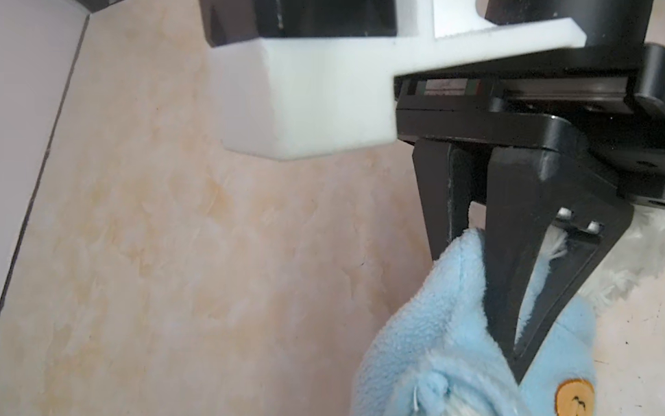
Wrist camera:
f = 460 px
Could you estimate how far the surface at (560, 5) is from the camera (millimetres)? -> 127 millimetres.
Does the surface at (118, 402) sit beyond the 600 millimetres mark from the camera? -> No.
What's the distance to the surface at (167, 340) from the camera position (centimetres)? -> 45.2 centimetres.
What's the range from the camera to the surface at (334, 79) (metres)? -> 0.088 metres.
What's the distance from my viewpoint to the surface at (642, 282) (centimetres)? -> 25.3 centimetres.
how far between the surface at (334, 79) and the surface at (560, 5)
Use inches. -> 3.4 inches.
